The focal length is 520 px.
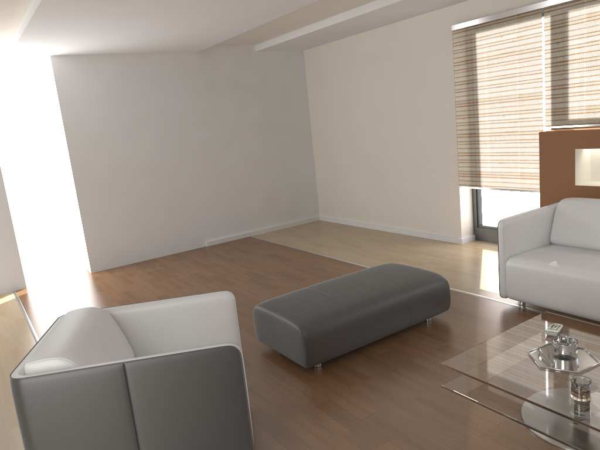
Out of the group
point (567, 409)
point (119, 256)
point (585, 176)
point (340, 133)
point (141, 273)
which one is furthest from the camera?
point (340, 133)

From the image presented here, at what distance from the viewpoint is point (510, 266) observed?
12.5 feet

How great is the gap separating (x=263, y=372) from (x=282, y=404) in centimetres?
41

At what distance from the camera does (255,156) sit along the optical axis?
7.29m

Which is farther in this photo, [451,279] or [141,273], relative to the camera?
[141,273]

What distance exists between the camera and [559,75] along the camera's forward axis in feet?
14.8

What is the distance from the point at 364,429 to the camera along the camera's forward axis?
257 centimetres

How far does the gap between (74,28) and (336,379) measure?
371cm

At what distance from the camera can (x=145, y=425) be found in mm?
2115

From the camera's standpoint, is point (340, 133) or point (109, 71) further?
point (340, 133)

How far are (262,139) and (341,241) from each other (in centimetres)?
195

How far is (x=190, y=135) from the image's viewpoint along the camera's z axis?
672 cm

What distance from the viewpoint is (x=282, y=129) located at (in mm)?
7475

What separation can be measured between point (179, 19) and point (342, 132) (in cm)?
310

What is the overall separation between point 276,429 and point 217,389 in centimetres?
67

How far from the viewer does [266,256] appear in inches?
241

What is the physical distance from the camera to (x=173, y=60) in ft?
21.3

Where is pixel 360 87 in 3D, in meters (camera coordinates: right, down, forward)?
(0.77, -1.77, 6.68)

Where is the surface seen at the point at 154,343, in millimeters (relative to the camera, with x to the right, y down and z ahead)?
(-777, 636, 2784)

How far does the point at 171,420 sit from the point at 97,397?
0.31 metres

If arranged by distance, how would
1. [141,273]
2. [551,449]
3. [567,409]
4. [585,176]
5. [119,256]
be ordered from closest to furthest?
1. [567,409]
2. [551,449]
3. [585,176]
4. [141,273]
5. [119,256]

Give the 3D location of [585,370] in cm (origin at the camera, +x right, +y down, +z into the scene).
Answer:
(128, 65, 232)

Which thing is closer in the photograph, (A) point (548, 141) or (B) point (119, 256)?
(A) point (548, 141)
